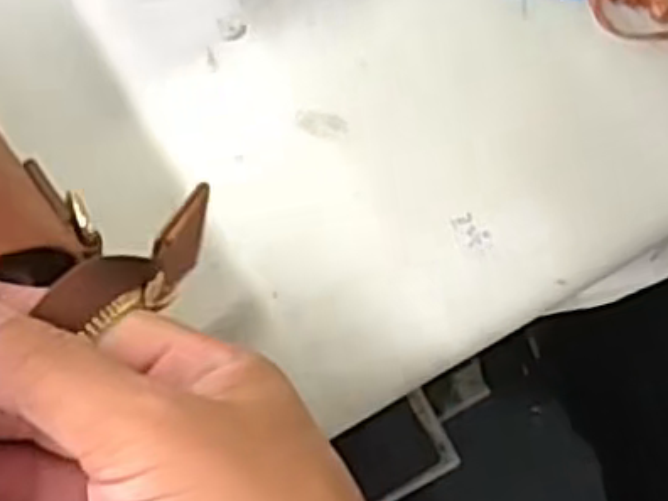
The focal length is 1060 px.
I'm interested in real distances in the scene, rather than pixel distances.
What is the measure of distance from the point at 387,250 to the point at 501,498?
0.650 m

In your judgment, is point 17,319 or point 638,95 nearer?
point 17,319

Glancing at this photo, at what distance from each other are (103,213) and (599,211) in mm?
181

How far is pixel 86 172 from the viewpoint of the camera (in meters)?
0.395

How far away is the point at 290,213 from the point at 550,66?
0.376 ft

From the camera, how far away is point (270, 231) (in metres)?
0.384

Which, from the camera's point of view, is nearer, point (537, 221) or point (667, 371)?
point (537, 221)

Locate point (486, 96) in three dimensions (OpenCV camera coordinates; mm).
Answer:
(58, -59, 399)

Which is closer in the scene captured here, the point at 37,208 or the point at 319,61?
the point at 37,208

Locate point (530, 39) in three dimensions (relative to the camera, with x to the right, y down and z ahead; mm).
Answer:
(76, -82, 402)

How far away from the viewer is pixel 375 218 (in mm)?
384

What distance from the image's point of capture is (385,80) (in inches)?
15.87

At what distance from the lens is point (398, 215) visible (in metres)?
0.385

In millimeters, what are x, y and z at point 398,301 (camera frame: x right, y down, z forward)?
(23, 18, 370)

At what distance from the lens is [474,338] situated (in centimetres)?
36.6

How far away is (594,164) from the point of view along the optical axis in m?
0.386

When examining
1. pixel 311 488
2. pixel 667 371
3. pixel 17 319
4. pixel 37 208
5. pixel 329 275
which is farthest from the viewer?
pixel 667 371

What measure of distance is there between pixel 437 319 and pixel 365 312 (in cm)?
2.5

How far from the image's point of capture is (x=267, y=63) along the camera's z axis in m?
0.409

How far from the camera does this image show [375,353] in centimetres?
36.6

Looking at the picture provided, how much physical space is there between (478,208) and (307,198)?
0.063 m

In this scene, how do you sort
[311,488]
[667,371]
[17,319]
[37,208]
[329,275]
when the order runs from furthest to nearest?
[667,371] > [329,275] > [37,208] > [17,319] > [311,488]

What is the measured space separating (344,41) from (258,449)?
212 millimetres
